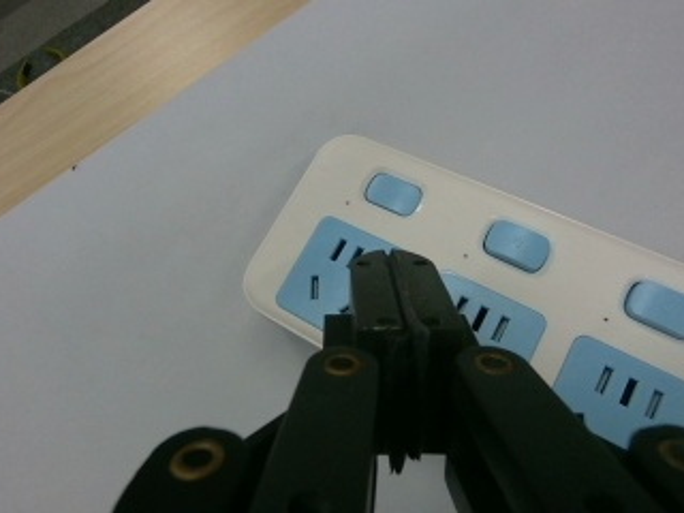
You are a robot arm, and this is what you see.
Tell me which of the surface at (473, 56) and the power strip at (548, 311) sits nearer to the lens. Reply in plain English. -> Out of the surface at (473, 56) and the power strip at (548, 311), closest to the camera is the power strip at (548, 311).
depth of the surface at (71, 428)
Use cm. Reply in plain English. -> The depth of the surface at (71, 428) is 18 centimetres.
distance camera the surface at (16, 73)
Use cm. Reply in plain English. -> The depth at the surface at (16, 73) is 131 centimetres.
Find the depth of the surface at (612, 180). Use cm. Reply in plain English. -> The surface at (612, 180) lies at roughly 17 centimetres from the camera.
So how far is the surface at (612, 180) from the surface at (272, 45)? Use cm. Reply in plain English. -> A straight line from the surface at (612, 180) to the surface at (272, 45) would be 17 centimetres long.
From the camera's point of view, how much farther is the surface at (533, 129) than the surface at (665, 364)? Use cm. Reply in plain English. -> The distance from the camera to the surface at (533, 129) exceeds that to the surface at (665, 364) by 6 centimetres.
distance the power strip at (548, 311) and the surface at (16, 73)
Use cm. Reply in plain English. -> Taking depth into account, the power strip at (548, 311) and the surface at (16, 73) are 163 centimetres apart.
